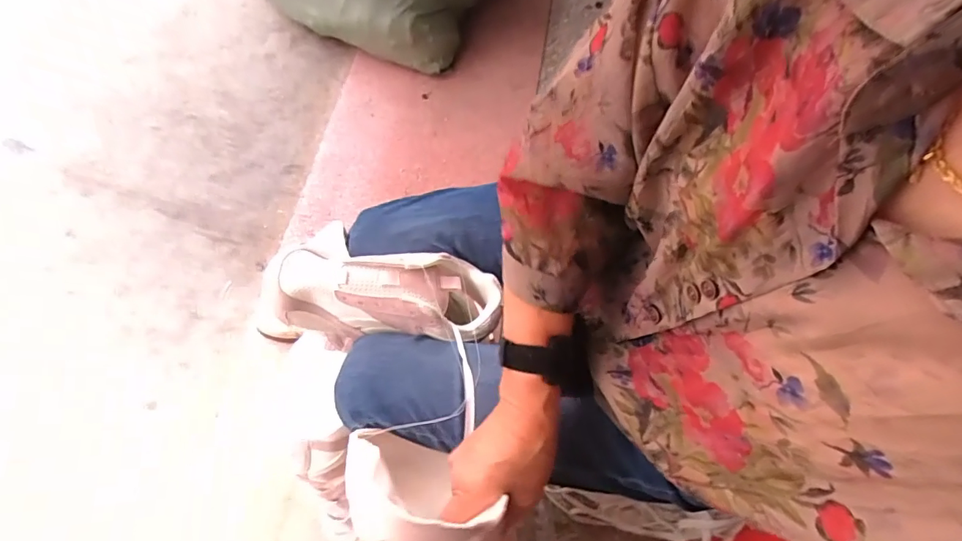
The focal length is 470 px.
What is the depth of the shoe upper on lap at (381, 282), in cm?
48.9
